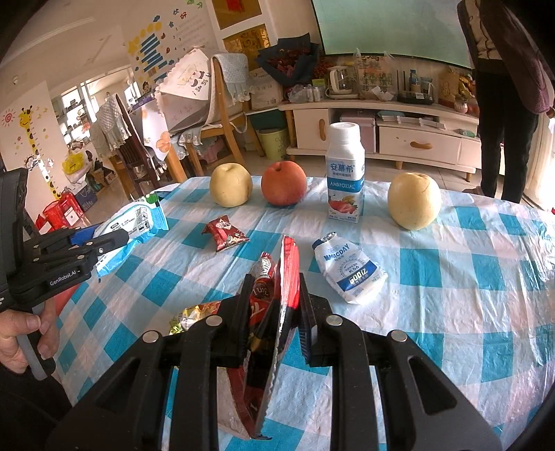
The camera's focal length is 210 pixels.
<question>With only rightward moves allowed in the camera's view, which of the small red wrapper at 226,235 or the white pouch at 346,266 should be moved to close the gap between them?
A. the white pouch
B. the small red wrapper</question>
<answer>B. the small red wrapper</answer>
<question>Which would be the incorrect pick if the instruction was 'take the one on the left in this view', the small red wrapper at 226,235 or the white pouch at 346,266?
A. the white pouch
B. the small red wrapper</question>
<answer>A. the white pouch</answer>
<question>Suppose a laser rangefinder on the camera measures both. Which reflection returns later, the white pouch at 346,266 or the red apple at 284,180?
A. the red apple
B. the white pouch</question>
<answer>A. the red apple</answer>
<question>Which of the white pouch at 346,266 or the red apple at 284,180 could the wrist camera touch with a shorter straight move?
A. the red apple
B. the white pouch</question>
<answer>B. the white pouch</answer>
